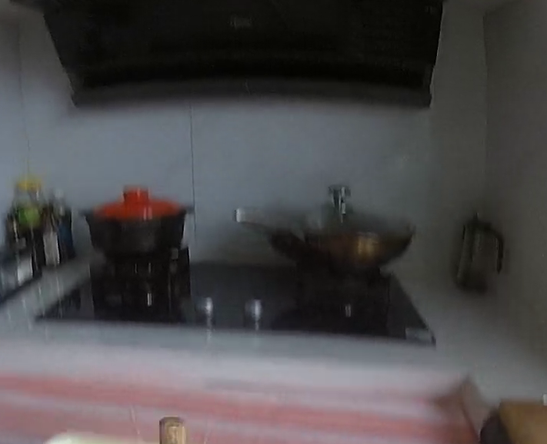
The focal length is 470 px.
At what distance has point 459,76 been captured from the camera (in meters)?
1.158

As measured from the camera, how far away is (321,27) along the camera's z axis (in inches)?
39.20

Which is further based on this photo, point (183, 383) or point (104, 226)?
point (104, 226)

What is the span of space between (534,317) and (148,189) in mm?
982

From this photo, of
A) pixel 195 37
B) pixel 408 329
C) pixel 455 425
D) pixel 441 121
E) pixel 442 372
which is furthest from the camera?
pixel 441 121

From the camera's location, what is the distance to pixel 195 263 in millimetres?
1186

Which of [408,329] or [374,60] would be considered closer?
[408,329]

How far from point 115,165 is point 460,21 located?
3.338 feet

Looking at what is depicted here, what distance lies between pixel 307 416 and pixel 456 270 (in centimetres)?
71.7

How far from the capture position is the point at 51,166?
1232mm

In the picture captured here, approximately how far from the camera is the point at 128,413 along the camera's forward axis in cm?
60.2

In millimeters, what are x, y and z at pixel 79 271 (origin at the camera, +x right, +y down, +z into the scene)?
(-481, 112, 1110)

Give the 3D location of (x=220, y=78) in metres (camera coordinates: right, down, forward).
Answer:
(-0.110, -0.348, 1.098)

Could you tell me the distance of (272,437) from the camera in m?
0.576

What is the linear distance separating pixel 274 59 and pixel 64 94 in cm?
58.5

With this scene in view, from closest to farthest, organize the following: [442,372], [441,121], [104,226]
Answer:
1. [442,372]
2. [104,226]
3. [441,121]

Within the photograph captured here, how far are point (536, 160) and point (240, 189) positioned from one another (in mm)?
729

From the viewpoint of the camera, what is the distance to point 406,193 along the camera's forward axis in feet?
3.988

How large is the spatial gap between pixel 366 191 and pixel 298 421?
731mm

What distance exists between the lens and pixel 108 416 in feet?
1.942

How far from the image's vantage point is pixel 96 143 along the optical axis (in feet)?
4.008

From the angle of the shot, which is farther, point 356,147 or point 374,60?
point 356,147

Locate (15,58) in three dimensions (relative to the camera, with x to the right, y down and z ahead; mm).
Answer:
(-667, -507, 1136)
